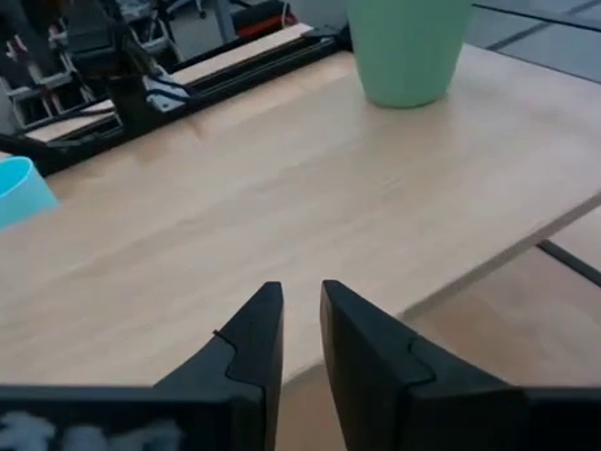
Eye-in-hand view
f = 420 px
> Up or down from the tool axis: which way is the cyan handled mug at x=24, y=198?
Down.
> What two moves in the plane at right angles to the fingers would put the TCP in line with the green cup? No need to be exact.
Right by 71 mm / up by 80 mm.
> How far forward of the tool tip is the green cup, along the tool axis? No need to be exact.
162 mm.
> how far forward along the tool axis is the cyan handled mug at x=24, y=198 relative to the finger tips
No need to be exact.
326 mm.
